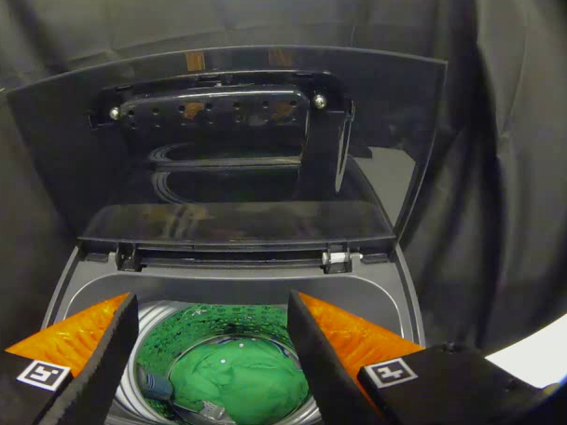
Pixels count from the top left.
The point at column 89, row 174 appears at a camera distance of 25.1 centimeters.
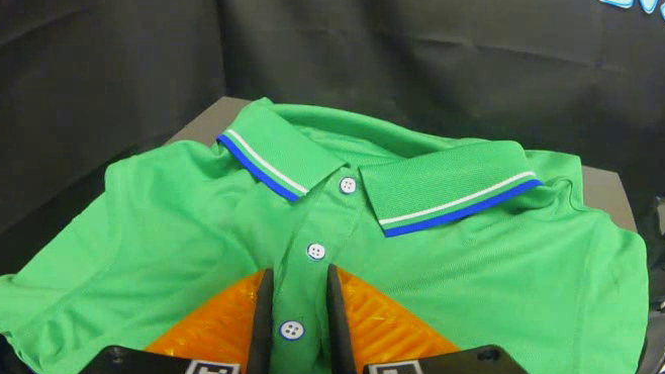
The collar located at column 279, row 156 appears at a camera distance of 20.2 centimeters.
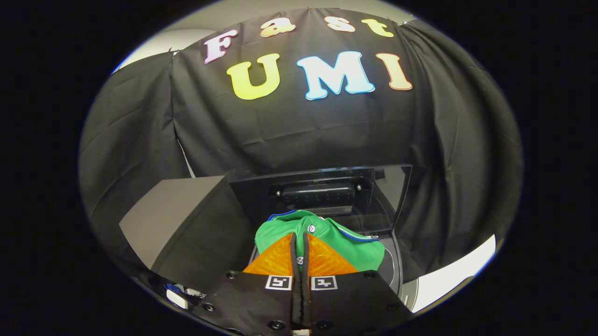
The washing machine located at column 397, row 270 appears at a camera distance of 23.6 centimeters.
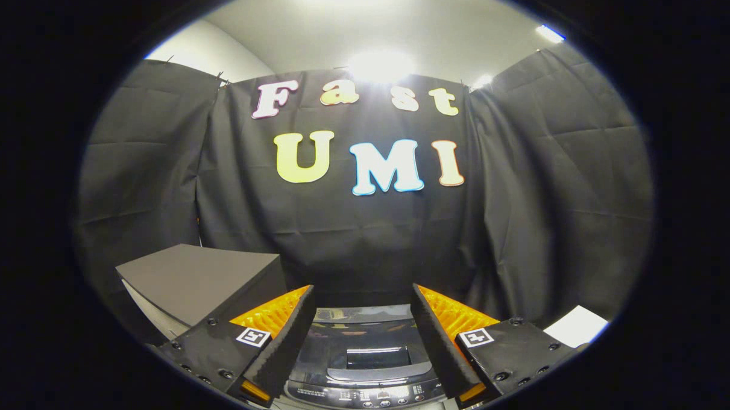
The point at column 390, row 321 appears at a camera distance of 42.4 centimeters.
